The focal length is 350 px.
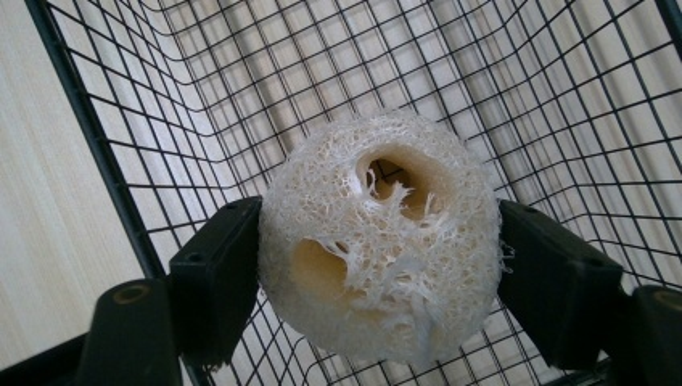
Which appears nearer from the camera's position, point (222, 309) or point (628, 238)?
point (222, 309)

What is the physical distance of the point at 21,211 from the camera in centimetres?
17.1

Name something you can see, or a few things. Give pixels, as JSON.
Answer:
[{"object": "wire basket", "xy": [97, 137]}]

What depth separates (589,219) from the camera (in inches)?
6.25

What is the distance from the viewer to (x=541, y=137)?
0.522ft

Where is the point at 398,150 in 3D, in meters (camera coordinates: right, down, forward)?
(0.012, -0.009, 0.073)

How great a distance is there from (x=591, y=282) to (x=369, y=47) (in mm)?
135

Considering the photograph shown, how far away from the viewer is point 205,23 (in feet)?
0.54

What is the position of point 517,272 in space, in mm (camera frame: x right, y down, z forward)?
(40, 18, 79)

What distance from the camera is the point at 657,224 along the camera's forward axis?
0.515ft

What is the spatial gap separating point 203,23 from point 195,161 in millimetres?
67

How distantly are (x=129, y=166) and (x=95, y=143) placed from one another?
0.09 m

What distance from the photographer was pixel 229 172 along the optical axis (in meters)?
0.17

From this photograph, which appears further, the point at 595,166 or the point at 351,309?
the point at 595,166

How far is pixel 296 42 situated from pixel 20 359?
20.5 centimetres

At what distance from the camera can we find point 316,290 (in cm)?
7.2

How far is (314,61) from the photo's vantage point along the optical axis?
0.536 feet

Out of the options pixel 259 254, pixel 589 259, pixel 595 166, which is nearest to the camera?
pixel 589 259
